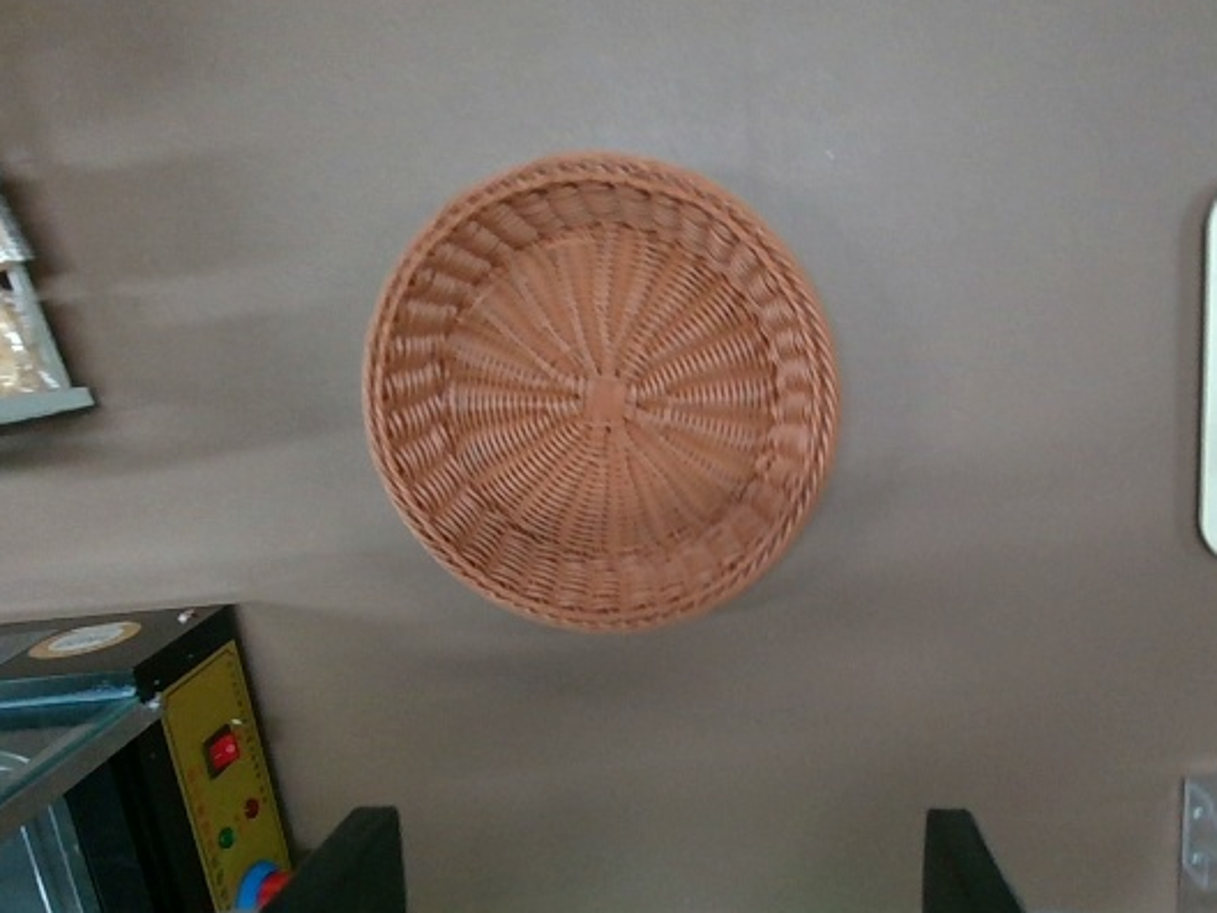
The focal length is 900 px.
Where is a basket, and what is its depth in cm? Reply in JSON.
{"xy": [600, 388], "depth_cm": 58.8}
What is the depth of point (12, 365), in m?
0.550
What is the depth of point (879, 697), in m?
0.671
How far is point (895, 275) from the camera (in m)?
0.591
